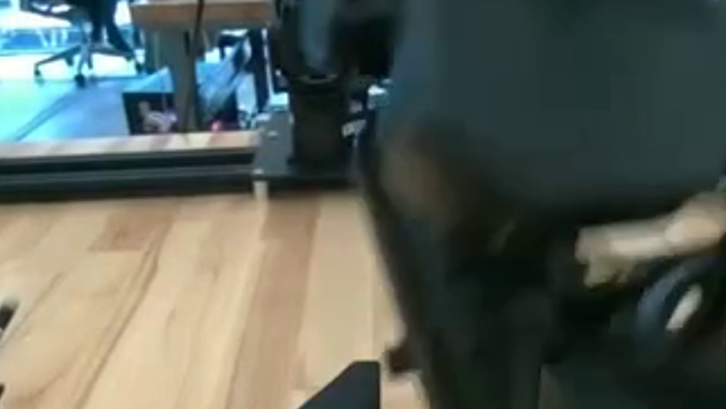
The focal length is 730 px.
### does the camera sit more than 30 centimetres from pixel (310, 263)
yes

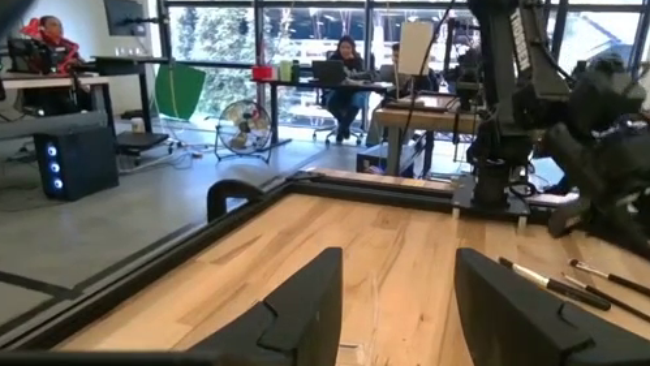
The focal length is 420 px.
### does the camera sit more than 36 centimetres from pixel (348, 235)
yes

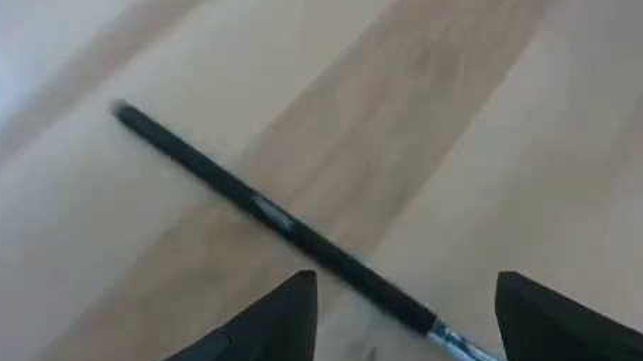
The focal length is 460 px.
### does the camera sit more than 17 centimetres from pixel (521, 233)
no

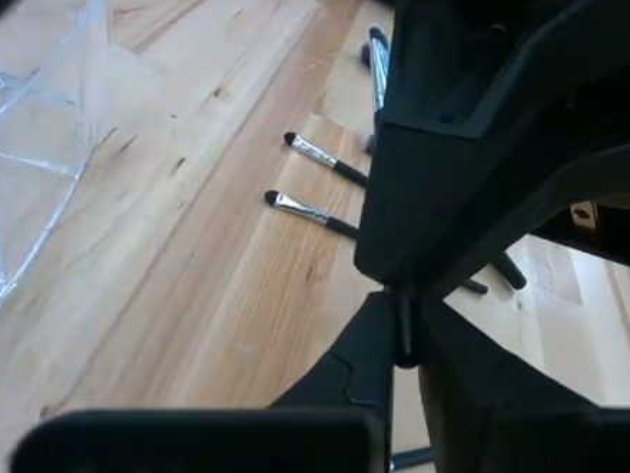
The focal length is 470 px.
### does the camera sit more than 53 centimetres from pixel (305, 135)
no

